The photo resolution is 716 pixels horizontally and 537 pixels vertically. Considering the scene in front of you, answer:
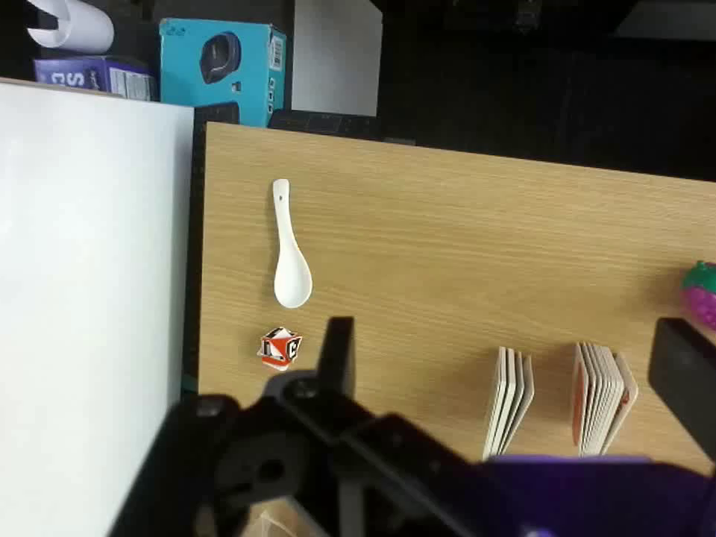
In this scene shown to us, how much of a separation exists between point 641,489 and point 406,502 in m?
0.04

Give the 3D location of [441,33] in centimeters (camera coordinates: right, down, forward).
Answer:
(20.1, -55.9, 129.3)

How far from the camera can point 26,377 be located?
0.52 m

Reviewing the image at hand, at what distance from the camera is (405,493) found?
3.18 inches

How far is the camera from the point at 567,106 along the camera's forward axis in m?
1.24

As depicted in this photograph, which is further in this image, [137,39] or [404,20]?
[404,20]

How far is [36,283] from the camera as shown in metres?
0.51

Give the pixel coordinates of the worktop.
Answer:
(450,224)

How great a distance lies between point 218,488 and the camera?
9.3 cm

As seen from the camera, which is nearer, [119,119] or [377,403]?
[119,119]

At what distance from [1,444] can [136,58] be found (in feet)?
1.95

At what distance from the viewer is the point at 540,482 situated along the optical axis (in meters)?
0.09

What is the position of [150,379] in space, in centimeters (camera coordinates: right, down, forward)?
(-25.0, 13.5, 68.9)

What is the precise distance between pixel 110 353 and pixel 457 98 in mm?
1002

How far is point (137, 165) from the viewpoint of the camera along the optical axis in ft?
1.95

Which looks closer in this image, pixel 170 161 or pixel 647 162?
pixel 170 161

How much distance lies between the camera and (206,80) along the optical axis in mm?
798

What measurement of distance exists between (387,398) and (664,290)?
12.51 inches
